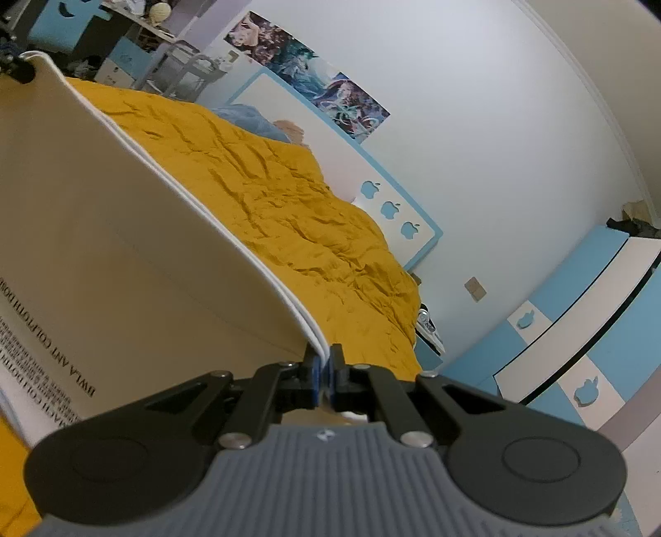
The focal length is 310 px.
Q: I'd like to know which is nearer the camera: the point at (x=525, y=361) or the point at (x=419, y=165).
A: Comparing how far the point at (x=525, y=361) and the point at (x=419, y=165) are from the camera, the nearer is the point at (x=525, y=361).
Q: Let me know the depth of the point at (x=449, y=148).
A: The estimated depth of the point at (x=449, y=148) from the camera is 1.68 meters.
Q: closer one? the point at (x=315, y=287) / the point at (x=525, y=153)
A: When the point at (x=315, y=287) and the point at (x=525, y=153) are compared by distance to the camera, the closer is the point at (x=315, y=287).
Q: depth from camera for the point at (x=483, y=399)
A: The camera sees the point at (x=483, y=399) at a depth of 0.07 meters.
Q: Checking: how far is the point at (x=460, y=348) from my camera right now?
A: The distance from the camera to the point at (x=460, y=348) is 2.06 meters.
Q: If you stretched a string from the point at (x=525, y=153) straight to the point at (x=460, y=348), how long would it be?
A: Between the point at (x=525, y=153) and the point at (x=460, y=348), the distance is 1.45 meters.
